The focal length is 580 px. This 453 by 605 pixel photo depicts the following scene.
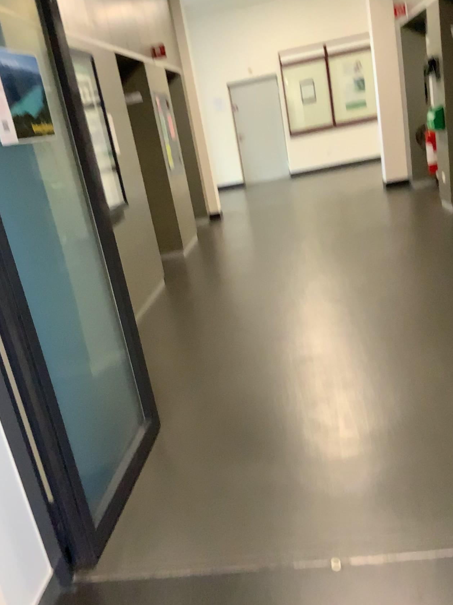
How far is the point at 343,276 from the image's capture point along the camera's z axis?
470 cm

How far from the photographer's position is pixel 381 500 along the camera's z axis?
202 centimetres

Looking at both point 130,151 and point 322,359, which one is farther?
point 130,151

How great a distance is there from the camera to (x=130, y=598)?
179 centimetres

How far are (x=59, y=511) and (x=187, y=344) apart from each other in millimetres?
2058

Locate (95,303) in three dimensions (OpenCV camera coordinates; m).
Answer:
(-0.54, 0.00, 2.39)

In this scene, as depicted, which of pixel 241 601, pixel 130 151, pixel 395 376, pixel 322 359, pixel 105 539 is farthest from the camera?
pixel 130 151

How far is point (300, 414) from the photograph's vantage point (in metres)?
2.71

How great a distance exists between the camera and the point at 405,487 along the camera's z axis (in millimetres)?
2068

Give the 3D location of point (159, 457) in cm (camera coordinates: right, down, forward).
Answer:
(-30, 69, 257)

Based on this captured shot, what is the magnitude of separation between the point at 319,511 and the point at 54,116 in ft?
5.81

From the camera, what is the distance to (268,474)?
7.56 ft

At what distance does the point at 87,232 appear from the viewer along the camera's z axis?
2.39 metres

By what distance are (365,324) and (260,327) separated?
28.0 inches

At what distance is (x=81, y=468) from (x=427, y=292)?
278 cm

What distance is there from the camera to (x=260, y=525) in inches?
79.3

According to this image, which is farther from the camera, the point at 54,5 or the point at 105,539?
the point at 54,5

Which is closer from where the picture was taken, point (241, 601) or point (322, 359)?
point (241, 601)

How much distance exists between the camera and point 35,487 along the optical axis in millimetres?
1787

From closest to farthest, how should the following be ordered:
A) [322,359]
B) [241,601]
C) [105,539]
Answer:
[241,601]
[105,539]
[322,359]

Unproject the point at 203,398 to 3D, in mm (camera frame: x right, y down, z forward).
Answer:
(-124, 508, 3064)

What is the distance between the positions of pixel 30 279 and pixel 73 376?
0.43 m

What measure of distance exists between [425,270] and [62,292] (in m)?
3.18
